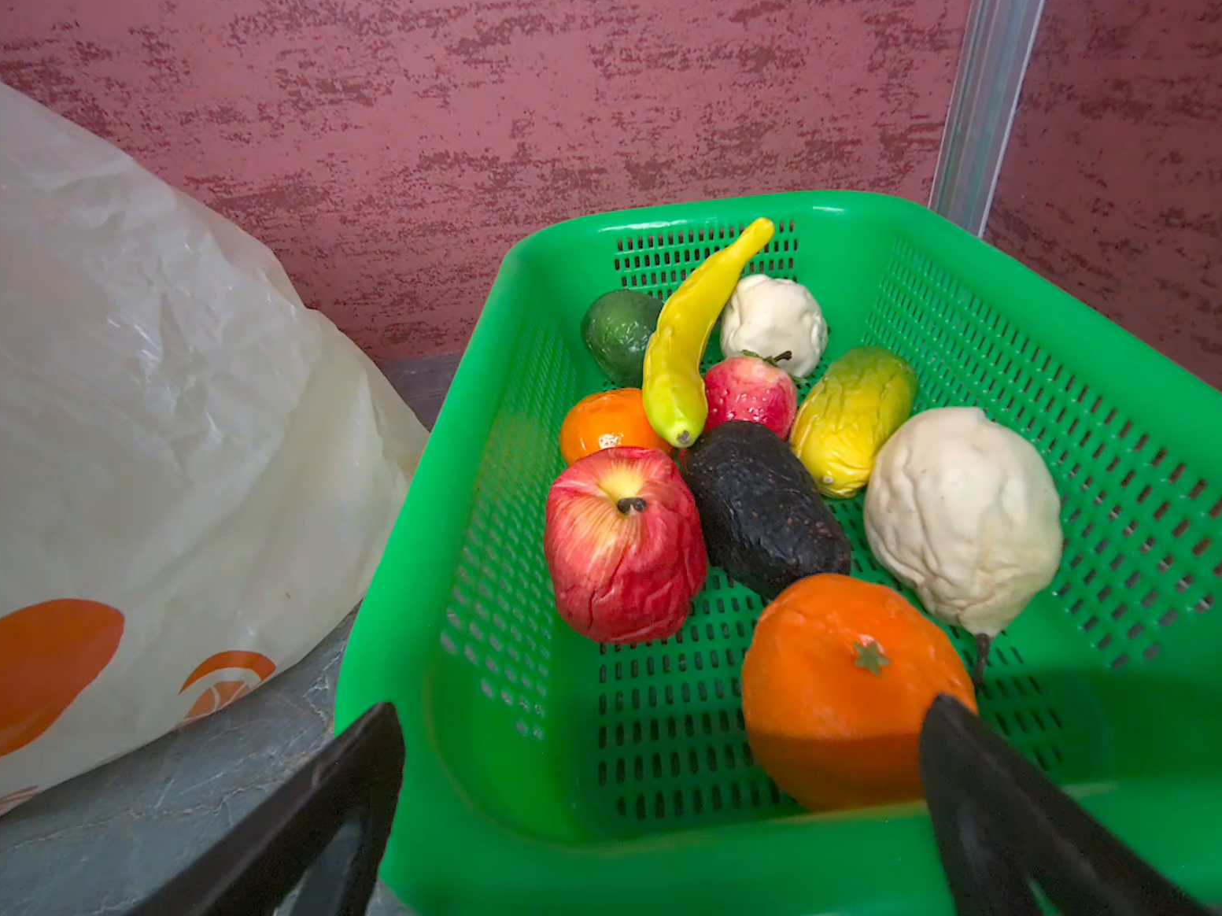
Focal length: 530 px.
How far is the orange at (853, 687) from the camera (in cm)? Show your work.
Real span ≈ 6.6 cm
Opposite edges: (786, 792), (908, 602)
Span in pixels = √((908 − 786)² + (792 − 602)²) = 226 px
Depth = focal length × real span ÷ span in pixels = 530 × 6.6 ÷ 226 = 15.5 cm
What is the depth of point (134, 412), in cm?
16.1
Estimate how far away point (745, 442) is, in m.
0.234
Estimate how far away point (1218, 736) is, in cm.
15.0
